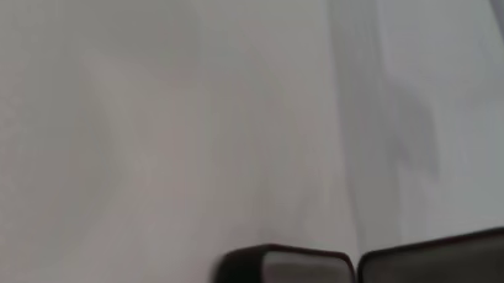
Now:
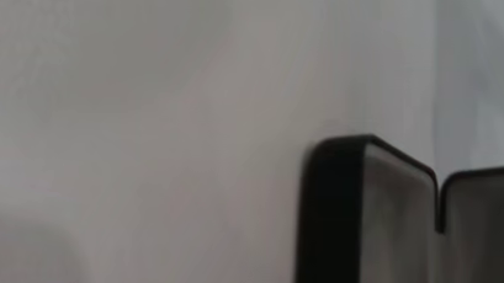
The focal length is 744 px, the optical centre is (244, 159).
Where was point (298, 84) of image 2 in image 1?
[193, 208]
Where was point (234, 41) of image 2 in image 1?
[116, 192]
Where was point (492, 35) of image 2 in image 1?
[404, 95]
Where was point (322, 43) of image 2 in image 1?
[214, 163]
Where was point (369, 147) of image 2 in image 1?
[268, 255]
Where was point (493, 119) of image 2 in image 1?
[418, 174]
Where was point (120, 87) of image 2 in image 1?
out of view
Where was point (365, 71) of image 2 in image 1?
[266, 174]
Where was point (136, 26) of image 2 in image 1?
[7, 213]
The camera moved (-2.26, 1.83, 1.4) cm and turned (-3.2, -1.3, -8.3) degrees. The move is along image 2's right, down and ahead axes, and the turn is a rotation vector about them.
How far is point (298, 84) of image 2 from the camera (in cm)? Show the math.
In image 1: (193, 208)
Lens distortion: small
Corrected for the turn = (193, 208) rotated by (3.2, 1.3, 8.3) degrees = (206, 160)
Parallax in x = 206 - 298 = -92 px
Pixels from centre = 206 - 244 = -38 px
Depth = (focal length · move right - pixels from centre · move ahead) / parallax = (744 · (-2.26) - (-38) · 1.4) / (-92) = (-1681.44 - (-53.2)) / (-92) = -1628.24 / (-92) = 17.7 cm
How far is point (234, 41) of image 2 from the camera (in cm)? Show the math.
In image 1: (116, 192)
Lens distortion: small
Corrected for the turn = (116, 192) rotated by (3.2, 1.3, 8.3) degrees = (133, 133)
Parallax in x = 133 - 234 = -101 px
Pixels from centre = 133 - 244 = -111 px
Depth = (focal length · move right - pixels from centre · move ahead) / parallax = (744 · (-2.26) - (-111) · 1.4) / (-101) = (-1681.44 - (-155.4)) / (-101) = -1526.04 / (-101) = 15.1 cm
